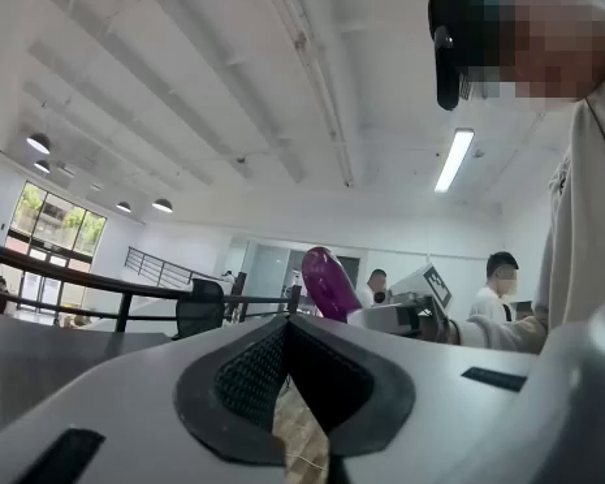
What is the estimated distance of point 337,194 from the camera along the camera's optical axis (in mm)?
3882

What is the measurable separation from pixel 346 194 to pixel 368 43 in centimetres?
269.4

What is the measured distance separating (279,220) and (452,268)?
11.282ft

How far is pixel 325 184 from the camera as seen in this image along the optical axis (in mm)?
4018

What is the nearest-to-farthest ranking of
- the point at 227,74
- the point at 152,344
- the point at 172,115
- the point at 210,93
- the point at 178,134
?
1. the point at 152,344
2. the point at 227,74
3. the point at 210,93
4. the point at 172,115
5. the point at 178,134

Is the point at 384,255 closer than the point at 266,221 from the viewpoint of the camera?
Yes

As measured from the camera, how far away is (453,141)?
1545 mm

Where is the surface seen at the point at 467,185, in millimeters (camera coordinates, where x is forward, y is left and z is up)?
(2759, -2857, 886)

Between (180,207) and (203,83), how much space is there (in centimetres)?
455.4

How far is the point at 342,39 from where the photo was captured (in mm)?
1301

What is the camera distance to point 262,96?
229.7 cm

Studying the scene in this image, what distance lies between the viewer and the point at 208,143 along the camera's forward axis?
3.340 meters

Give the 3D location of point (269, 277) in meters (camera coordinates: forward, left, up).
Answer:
(5.701, 0.944, -1.061)

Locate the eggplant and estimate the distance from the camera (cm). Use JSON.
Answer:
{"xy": [324, 281], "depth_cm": 19.8}

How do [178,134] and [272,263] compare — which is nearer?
[178,134]

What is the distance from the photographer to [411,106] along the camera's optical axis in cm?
186.5

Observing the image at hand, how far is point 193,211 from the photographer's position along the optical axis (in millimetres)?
5375

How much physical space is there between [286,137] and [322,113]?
105.8cm
